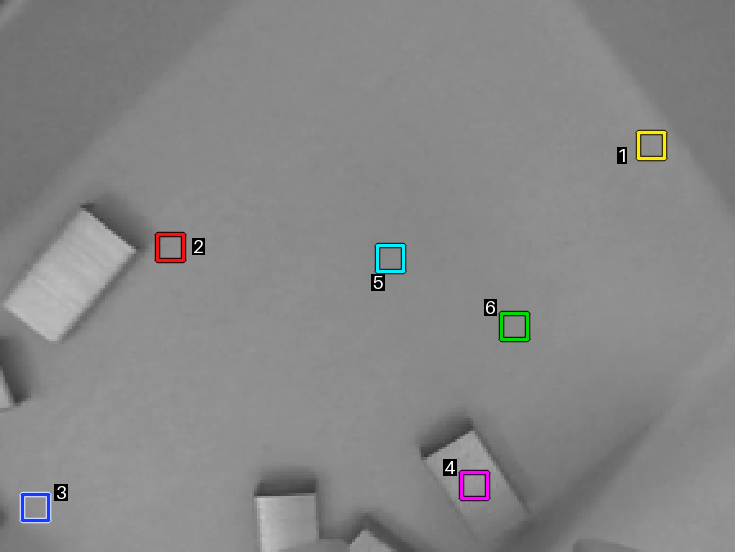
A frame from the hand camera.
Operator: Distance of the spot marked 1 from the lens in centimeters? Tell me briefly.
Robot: About 13.7 centimeters.
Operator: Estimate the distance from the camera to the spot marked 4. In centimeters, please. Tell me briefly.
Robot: Somewhere near 14.7 centimeters.
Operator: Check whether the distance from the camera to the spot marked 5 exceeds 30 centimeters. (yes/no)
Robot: no
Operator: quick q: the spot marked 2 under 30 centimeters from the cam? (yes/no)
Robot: yes
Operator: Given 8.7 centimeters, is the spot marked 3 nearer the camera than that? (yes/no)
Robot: no
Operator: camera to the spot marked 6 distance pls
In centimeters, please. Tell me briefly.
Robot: I'd estimate 14.5 centimeters.
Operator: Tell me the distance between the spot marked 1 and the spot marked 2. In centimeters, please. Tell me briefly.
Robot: Looks like 9.6 centimeters.
